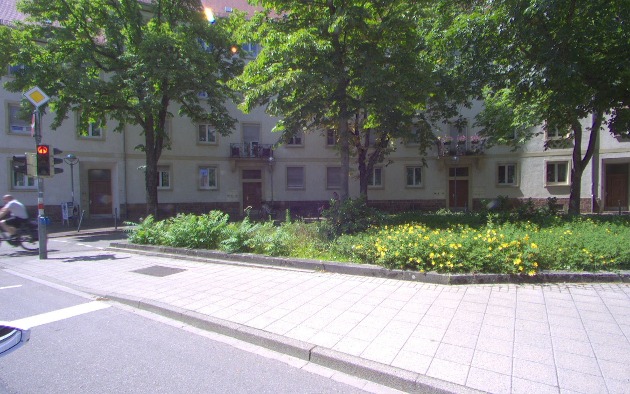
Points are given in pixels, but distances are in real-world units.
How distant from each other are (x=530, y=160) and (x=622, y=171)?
6.28 metres

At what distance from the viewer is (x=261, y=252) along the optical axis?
24.3 ft

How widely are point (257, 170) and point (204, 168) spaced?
3.67 metres

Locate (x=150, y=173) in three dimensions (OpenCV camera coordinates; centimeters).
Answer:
(-915, -157, 1786)

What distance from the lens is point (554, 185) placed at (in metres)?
22.0

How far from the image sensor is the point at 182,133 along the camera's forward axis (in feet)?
71.8

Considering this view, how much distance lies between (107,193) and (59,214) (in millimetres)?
2743

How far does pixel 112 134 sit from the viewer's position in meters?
20.2

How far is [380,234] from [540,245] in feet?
8.52

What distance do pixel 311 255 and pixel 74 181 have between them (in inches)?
744

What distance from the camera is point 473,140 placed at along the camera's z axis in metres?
22.3

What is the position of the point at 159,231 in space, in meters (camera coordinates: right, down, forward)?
(-4.50, 0.78, 9.28)

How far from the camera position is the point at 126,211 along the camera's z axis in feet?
67.2

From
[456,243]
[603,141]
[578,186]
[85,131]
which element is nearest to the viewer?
[456,243]

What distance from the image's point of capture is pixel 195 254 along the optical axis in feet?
26.1

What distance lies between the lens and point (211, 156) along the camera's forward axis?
22.5 m

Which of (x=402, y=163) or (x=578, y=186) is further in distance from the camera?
(x=402, y=163)

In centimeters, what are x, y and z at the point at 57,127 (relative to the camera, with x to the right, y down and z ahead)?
(-1213, -340, 1517)

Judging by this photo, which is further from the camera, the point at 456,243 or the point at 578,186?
the point at 578,186

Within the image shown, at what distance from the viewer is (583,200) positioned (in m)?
21.3

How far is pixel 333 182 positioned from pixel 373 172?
3178 millimetres

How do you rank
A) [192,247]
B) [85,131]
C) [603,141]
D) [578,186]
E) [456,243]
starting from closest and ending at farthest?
[456,243], [192,247], [85,131], [578,186], [603,141]
